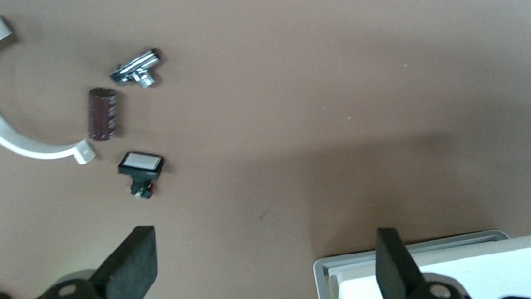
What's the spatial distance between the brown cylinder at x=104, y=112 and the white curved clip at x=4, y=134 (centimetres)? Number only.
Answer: 13.9
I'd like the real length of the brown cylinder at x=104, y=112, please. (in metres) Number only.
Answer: 0.064
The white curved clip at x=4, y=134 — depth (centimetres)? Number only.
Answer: 46.4
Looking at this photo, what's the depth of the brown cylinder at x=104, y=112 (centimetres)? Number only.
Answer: 44.7
